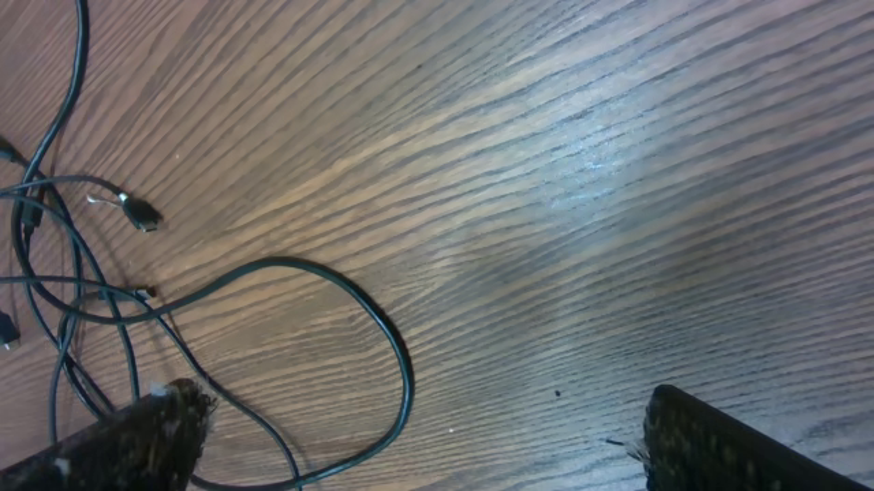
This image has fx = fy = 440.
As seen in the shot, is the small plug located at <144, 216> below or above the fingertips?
above

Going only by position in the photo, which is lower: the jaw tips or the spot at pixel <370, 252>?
the jaw tips

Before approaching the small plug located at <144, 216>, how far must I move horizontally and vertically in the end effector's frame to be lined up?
left 18.3 cm / down 2.8 cm

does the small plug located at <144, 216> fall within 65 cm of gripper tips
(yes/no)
yes

